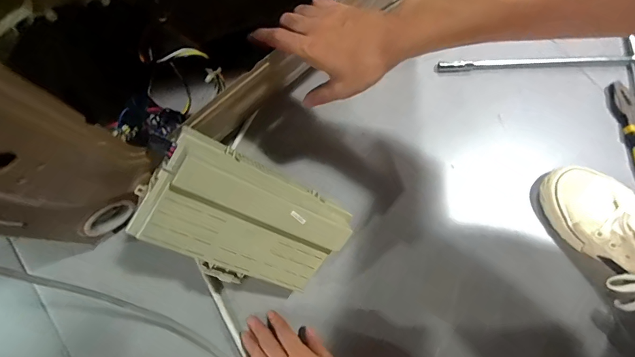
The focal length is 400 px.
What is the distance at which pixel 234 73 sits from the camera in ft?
1.871

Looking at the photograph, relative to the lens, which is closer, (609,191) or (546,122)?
(609,191)

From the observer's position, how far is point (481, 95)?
0.551m

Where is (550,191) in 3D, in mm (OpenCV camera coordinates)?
(294, 17, 499)

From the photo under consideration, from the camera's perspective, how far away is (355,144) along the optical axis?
54.9cm

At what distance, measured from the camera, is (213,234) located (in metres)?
0.393

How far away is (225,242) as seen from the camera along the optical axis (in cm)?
40.3

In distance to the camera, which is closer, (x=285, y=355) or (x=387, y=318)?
(x=285, y=355)

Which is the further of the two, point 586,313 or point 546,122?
point 546,122

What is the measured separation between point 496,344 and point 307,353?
9.12 inches

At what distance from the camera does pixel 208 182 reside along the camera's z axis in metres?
0.357

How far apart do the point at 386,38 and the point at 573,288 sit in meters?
0.388

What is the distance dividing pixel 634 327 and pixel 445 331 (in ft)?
0.717

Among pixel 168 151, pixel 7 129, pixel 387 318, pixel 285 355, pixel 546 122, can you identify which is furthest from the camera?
pixel 546 122

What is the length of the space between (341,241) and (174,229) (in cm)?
17.1

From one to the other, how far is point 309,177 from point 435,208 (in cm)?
17.3

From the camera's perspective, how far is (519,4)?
0.900 ft

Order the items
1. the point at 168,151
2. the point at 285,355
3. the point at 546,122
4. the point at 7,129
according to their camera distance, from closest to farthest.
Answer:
the point at 7,129, the point at 168,151, the point at 285,355, the point at 546,122

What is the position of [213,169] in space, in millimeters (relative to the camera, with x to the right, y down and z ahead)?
(-93, -8, 354)

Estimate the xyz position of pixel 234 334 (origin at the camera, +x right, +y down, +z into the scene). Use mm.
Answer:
(-102, 192, 487)

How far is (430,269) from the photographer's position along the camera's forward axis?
19.94 inches

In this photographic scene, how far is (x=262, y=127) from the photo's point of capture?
566 mm

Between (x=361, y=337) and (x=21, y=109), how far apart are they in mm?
409
